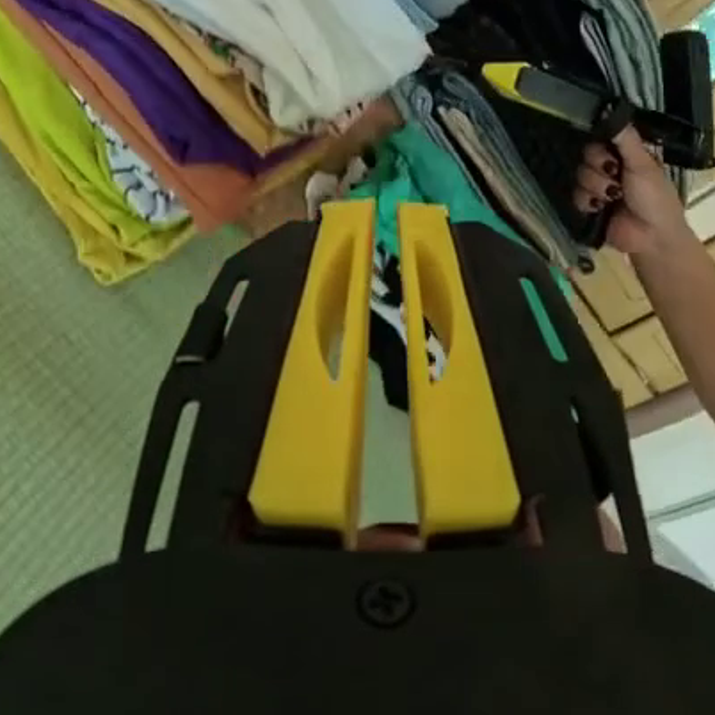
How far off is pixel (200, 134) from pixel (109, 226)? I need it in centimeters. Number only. 10.7
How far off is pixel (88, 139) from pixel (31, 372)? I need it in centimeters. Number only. 17.8
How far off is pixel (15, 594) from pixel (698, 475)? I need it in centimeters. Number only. 230.1
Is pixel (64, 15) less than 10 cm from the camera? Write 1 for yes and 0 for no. 0
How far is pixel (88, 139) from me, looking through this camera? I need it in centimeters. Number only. 32.8
